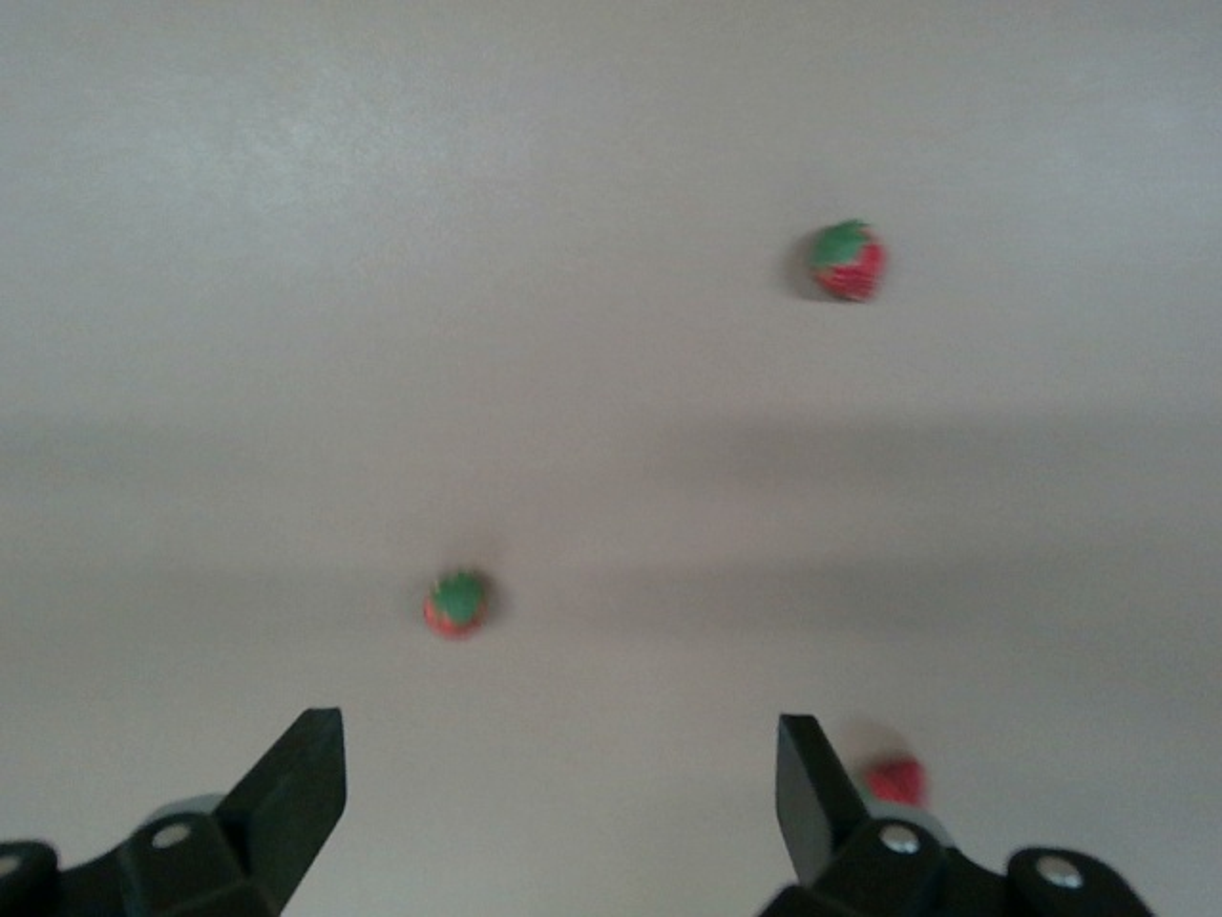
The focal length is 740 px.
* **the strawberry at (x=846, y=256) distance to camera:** 12in.
